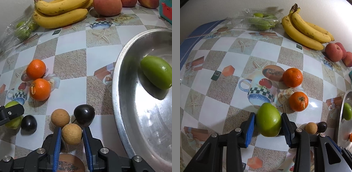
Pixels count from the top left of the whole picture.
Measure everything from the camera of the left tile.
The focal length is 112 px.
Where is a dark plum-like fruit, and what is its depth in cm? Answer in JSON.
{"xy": [84, 114], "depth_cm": 13.6}
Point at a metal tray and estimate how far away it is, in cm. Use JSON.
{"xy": [131, 140], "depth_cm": 9.5}
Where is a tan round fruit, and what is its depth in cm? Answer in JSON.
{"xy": [71, 133], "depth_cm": 12.0}
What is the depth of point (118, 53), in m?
0.162
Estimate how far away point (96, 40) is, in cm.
18.9
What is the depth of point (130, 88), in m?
0.129
